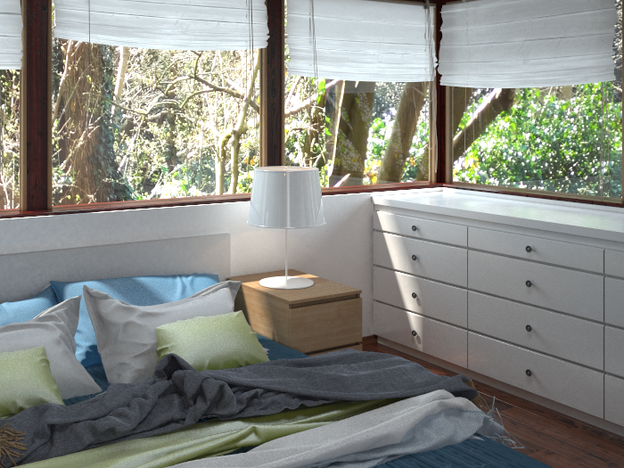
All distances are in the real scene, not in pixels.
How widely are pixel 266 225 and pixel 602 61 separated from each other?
6.39 ft

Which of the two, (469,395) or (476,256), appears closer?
(469,395)

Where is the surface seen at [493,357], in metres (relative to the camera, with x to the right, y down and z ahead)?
(0.90, 0.60, 4.10)

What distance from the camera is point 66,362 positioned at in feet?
10.1

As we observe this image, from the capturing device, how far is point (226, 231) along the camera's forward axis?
13.7 feet

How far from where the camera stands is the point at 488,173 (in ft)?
16.1

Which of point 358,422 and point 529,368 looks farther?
point 529,368

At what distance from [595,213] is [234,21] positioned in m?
2.12

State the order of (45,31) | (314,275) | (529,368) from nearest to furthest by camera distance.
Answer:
(45,31)
(529,368)
(314,275)

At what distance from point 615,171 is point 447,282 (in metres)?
1.06

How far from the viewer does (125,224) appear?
383 centimetres

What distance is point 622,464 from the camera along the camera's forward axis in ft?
11.0

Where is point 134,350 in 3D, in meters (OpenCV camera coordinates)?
(-0.72, 0.47, 3.23)

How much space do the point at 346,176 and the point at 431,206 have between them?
66cm

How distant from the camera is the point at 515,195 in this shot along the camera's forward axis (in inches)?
183

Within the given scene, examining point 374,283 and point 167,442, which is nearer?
point 167,442

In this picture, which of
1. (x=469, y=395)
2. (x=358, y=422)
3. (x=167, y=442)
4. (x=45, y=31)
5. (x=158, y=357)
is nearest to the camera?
(x=167, y=442)

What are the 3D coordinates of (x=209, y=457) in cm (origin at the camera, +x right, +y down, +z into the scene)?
(-31, 65, 241)

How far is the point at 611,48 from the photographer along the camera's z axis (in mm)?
4020

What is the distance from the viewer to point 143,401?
264 centimetres

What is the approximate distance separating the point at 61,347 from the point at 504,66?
295 cm

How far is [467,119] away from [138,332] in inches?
106

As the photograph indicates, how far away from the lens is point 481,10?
4703mm
